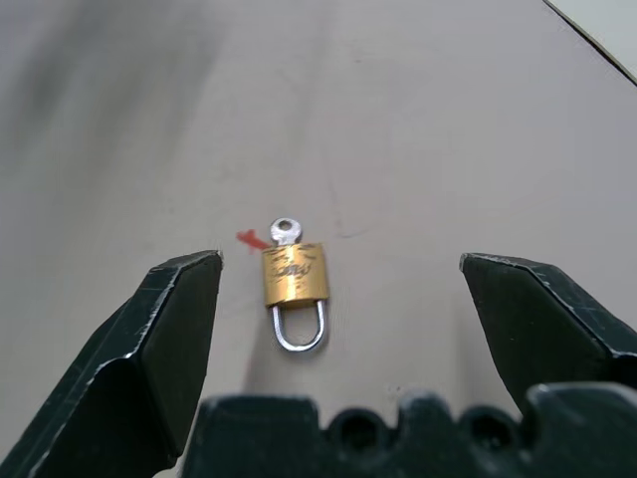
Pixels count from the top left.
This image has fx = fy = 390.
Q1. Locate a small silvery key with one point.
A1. [286, 231]

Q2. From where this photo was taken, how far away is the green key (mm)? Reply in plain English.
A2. This photo doesn't show any green key.

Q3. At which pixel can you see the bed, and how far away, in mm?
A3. I can't find the bed in this picture.

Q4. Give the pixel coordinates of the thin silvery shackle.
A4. [296, 278]

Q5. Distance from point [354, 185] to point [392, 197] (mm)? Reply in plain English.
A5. Just about 16 mm.

